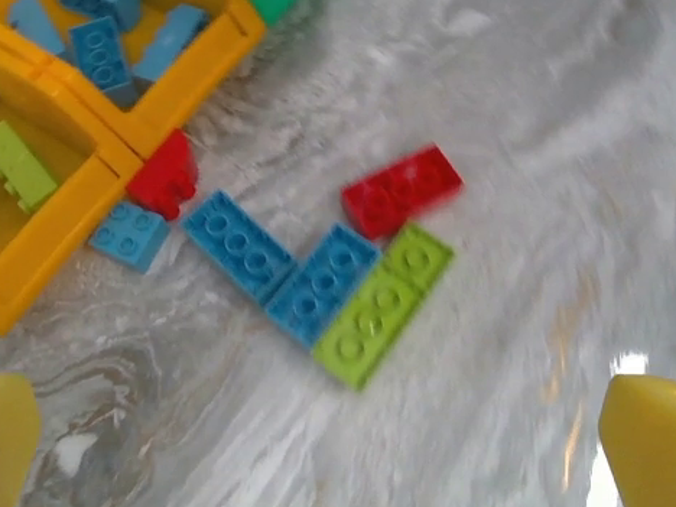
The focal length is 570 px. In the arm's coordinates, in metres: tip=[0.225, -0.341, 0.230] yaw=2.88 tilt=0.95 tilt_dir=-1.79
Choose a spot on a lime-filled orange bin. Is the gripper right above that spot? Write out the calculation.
Lime-filled orange bin: pixel (57, 246)
Where the gripper would land: (342, 470)
Gap right in the image ≈ -0.150 m
Gap up in the image ≈ 0.107 m
Image right, in the arm's axes = (cos(yaw), sin(yaw)) = (cos(2.88), sin(2.88)) = (-0.966, 0.259)
Image up, in the arm's axes = (-sin(yaw), cos(yaw)) = (-0.259, -0.966)
Move = gap right × image right + gap up × image up = -0.150 × (-0.966, 0.259) + 0.107 × (-0.259, -0.966) = (0.117, -0.142) m
New position = tip + move = (0.225, -0.341) + (0.117, -0.142) = (0.342, -0.483) m
Distance to move = √(0.117² + (-0.142)²) = 0.184 m
Lined up (within 0.02 m)? 0.184 ≥ 0.02, so no
